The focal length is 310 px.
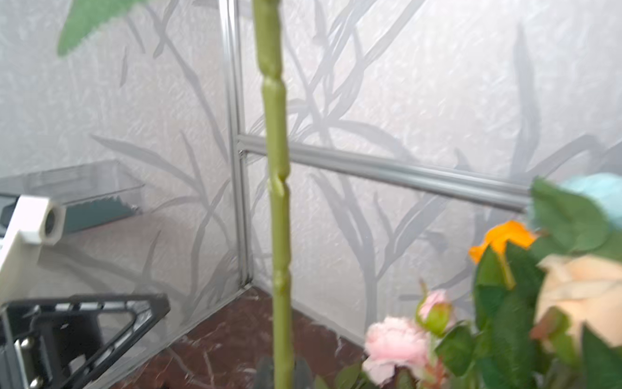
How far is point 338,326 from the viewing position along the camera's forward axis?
76.5 cm

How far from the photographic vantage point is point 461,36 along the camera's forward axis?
490 millimetres

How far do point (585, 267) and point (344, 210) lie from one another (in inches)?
20.41

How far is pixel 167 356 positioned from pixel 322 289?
382 mm

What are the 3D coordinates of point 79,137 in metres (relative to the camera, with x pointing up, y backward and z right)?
(0.099, -0.534, -0.428)

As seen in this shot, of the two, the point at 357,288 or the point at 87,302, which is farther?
the point at 357,288

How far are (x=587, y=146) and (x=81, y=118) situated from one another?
0.78 metres

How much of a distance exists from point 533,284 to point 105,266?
70.5 centimetres

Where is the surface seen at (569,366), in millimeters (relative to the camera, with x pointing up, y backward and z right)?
(-84, -180, 134)

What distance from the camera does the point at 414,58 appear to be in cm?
53.4

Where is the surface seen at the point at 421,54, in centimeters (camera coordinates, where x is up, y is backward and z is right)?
(21.2, -52.6, 17.4)

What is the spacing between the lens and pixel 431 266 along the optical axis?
612mm

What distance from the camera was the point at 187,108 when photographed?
699 millimetres

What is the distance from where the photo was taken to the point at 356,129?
625 mm

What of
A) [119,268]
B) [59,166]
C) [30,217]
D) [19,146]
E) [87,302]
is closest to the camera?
[87,302]

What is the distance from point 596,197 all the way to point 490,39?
340 millimetres

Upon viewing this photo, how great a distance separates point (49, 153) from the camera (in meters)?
0.50

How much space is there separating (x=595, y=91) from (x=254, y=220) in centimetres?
70.8

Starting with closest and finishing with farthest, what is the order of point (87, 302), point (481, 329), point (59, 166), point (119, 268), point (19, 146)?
point (87, 302)
point (481, 329)
point (19, 146)
point (59, 166)
point (119, 268)

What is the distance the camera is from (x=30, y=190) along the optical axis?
0.48 metres

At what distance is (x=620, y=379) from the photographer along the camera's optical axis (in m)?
0.16

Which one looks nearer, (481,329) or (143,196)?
(481,329)

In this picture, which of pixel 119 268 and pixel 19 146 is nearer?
pixel 19 146
